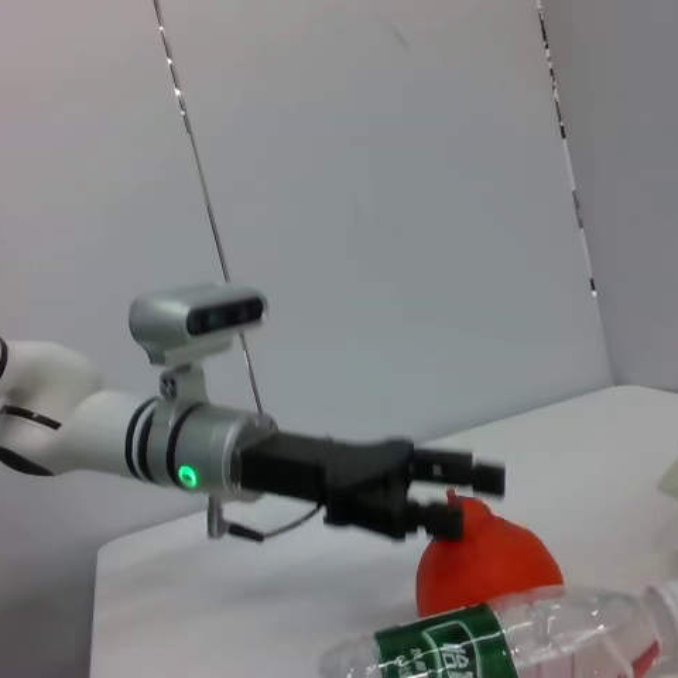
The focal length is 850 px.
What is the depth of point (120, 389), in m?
0.84
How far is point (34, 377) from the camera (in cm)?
55.2
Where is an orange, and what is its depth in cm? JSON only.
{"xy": [495, 565], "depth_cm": 45.8}
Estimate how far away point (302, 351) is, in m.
0.89
